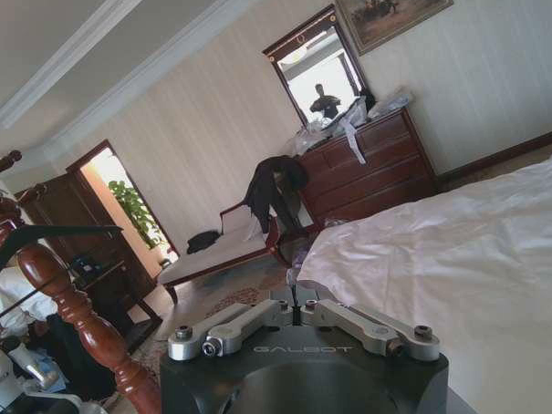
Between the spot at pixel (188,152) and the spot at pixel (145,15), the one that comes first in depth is the spot at pixel (145,15).
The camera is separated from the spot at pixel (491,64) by 2.96 m.
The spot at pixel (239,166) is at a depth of 4.05 m.
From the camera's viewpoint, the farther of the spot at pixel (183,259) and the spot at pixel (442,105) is the spot at pixel (183,259).
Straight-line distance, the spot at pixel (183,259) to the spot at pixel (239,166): 1.27 m.
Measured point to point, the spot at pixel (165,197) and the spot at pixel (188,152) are 0.73 m apart.
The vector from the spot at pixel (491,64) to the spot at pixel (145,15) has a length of 2.88 m.
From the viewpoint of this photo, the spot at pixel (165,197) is 4.56 m away.
